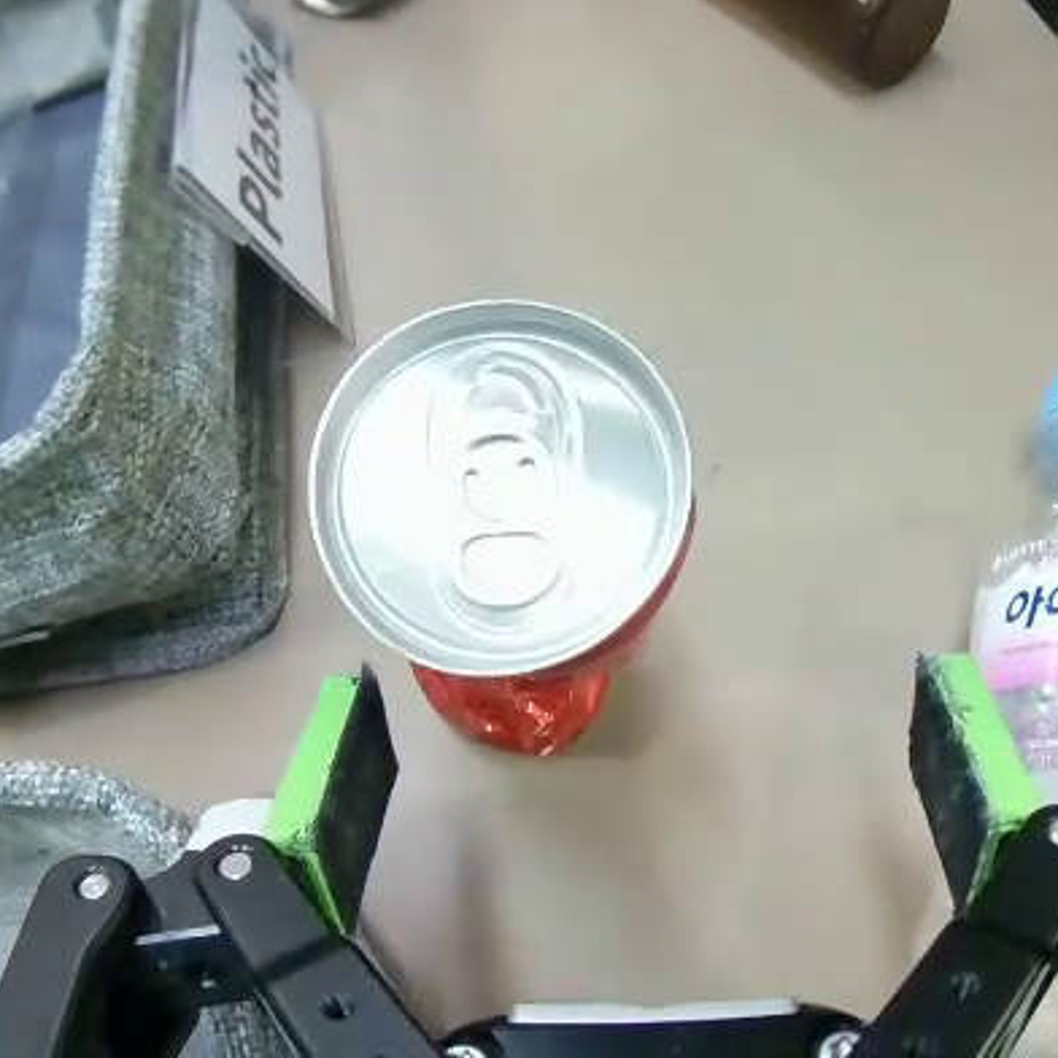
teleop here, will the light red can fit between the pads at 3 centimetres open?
no

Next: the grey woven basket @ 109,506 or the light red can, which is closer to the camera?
the light red can

